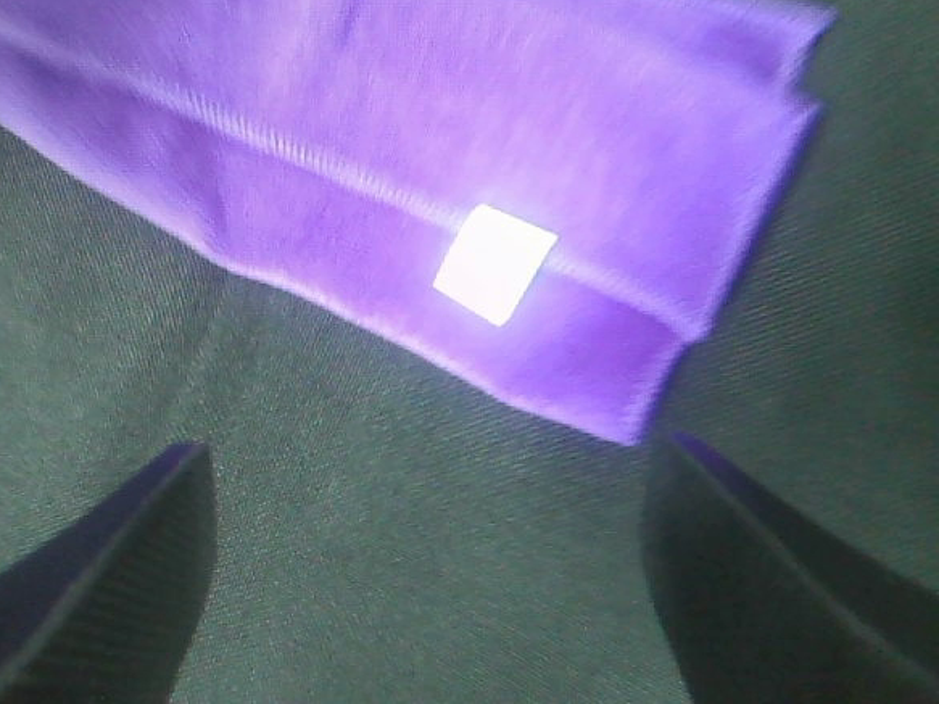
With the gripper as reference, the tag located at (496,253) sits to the right.
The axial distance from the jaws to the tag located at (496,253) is 135 millimetres.
